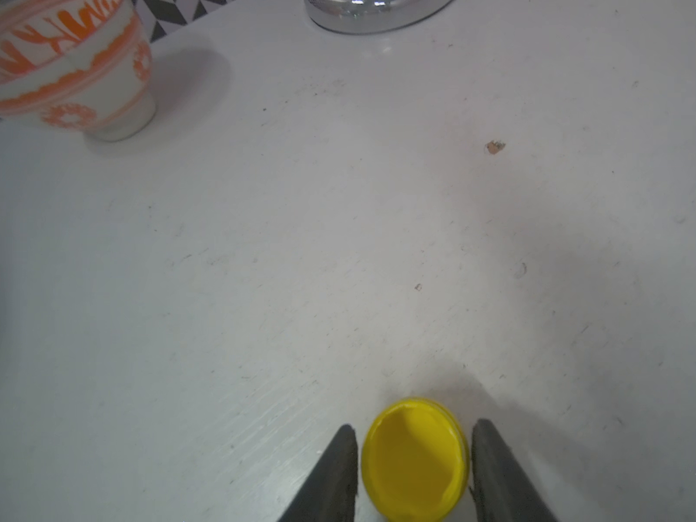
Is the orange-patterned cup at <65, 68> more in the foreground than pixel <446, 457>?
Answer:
No
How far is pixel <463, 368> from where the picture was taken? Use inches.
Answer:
4.6 inches
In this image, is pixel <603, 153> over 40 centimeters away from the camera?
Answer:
No
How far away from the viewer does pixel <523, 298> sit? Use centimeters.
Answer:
12.5 centimeters
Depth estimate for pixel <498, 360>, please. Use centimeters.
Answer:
11.5 centimeters
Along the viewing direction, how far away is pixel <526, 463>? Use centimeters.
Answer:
9.6 centimeters
